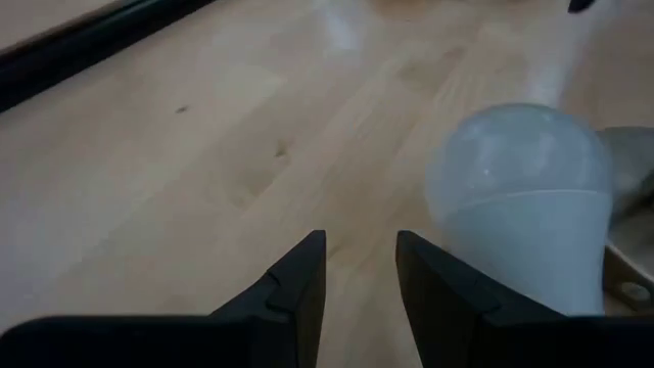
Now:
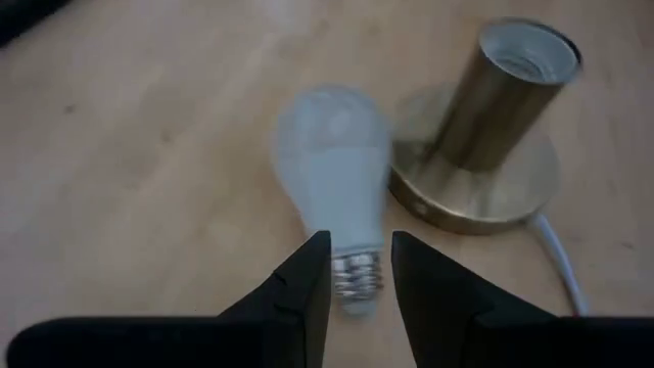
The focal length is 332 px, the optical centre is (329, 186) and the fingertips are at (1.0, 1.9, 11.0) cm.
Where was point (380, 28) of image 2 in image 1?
[526, 62]
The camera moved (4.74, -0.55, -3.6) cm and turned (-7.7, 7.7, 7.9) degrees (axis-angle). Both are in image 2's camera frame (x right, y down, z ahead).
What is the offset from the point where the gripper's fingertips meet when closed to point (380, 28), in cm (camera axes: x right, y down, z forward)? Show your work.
In image 1: (526, 62)
Lens distortion: small
Corrected for the turn = (526, 62) rotated by (7.7, -7.7, -7.9) degrees = (459, -5)
Parallax in x = 459 - 380 = 79 px
Pixels from centre = 459 - 329 = 130 px
Depth = (focal length × move right - pixels from centre × move ahead) / parallax = (332 × 4.74 - 130 × (-3.6)) / 79 = (1573.68 - (-468)) / 79 = 2041.68 / 79 = 25.8 cm
Right of the camera = (x - centre x) × depth / focal length = (380 - 329) × 25.8 / 332 = 4.0 cm
Down from the camera = (y - centre y) × depth / focal length = (28 - 186) × 25.8 / 332 = -12.3 cm
Offset = (right, down, depth) - fingertips = (4.0, -12.3, 25.8) - (1.0, 1.9, 11.0) = (3.0, -14.2, 14.8) cm
Between the fingers? no
